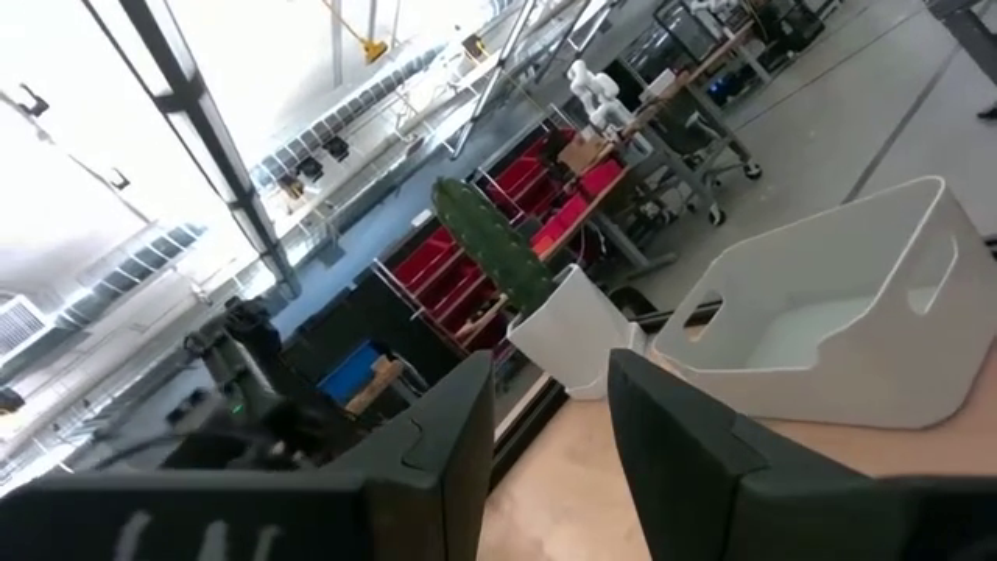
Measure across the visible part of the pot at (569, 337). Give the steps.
Actual size ≈ 11.9 cm
Edge pixels: (546, 372), (612, 304)
Apparent size = √((612 - 546)² + (372 - 304)²) = 95 px
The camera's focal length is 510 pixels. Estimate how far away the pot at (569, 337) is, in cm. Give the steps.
Depth = focal length × actual size / apparent size = 510 × 11.9 / 95 = 63.9 cm
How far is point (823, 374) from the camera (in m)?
0.28
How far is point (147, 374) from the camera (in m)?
3.91
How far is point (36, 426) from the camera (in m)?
3.47
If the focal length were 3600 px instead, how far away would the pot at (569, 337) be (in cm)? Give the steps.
Depth = focal length × actual size / apparent size = 3600 × 11.9 / 95 = 450.9 cm
